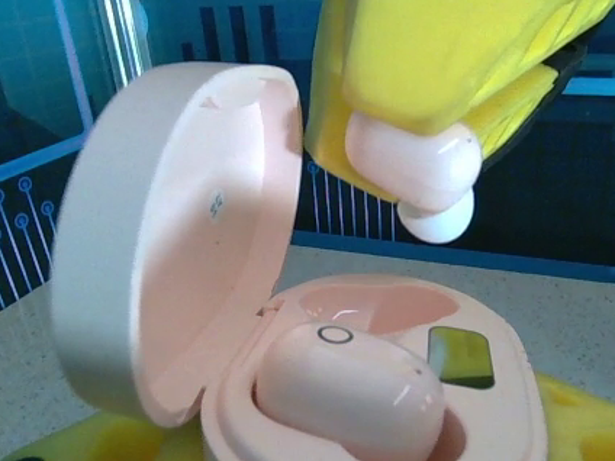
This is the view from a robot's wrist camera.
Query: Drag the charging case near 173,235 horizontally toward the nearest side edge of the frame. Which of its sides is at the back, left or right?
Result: right
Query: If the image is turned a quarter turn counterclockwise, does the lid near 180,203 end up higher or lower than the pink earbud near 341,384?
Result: lower
